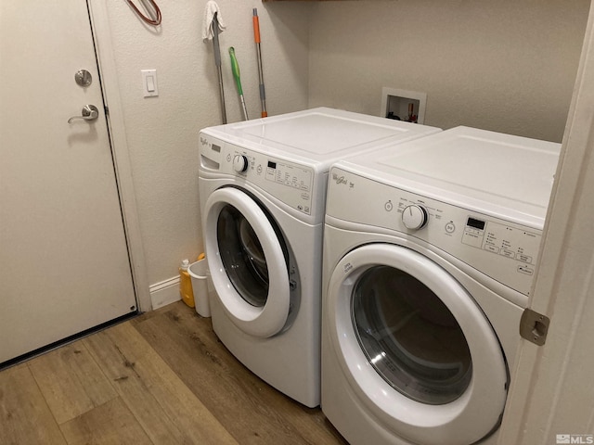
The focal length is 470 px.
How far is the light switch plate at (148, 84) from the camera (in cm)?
189.9
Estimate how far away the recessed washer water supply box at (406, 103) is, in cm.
206.5
